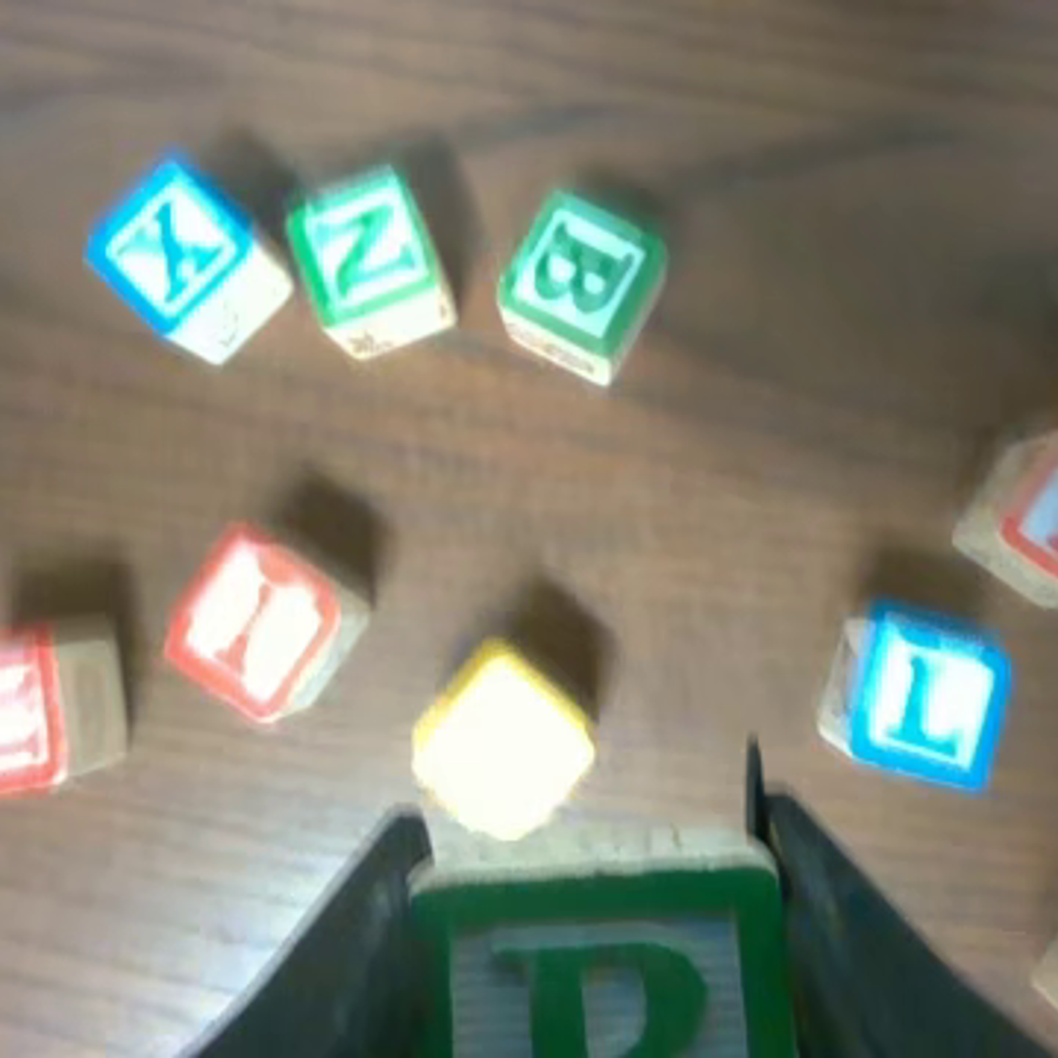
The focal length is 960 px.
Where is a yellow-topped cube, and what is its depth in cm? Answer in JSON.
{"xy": [501, 736], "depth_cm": 20.8}
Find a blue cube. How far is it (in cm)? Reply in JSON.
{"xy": [912, 718], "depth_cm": 20.5}
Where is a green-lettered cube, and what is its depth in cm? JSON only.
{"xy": [357, 224], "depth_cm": 21.7}
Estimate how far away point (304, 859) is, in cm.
23.8
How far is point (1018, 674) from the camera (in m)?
0.234
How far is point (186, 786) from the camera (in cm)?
24.0
